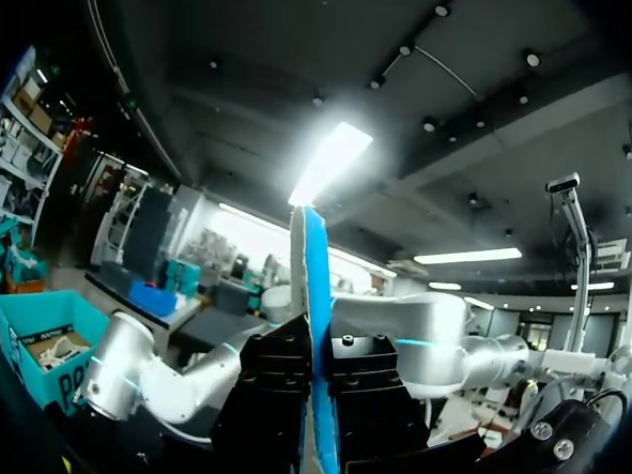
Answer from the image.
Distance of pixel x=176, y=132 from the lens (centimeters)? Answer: 321.3cm.
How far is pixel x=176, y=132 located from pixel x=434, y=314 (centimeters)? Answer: 445.4cm.
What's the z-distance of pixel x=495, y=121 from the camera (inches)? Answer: 48.4in.
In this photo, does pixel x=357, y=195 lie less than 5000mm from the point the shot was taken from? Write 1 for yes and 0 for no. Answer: 1
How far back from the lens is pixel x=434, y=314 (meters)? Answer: 0.314m.
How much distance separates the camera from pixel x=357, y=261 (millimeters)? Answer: 5150mm.
